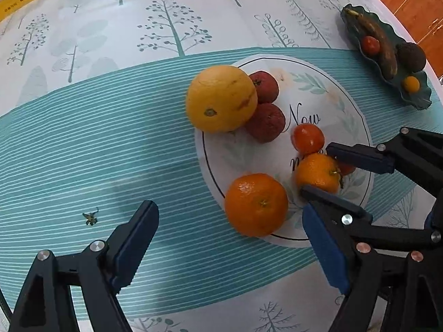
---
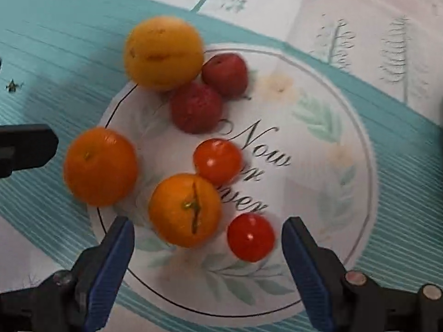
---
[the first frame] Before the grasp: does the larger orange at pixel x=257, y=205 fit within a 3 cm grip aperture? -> No
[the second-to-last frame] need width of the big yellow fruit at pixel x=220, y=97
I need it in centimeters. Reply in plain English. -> About 5.2 cm, judging by the image.
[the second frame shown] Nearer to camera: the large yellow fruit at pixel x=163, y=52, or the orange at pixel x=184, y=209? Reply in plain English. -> The orange is closer to the camera.
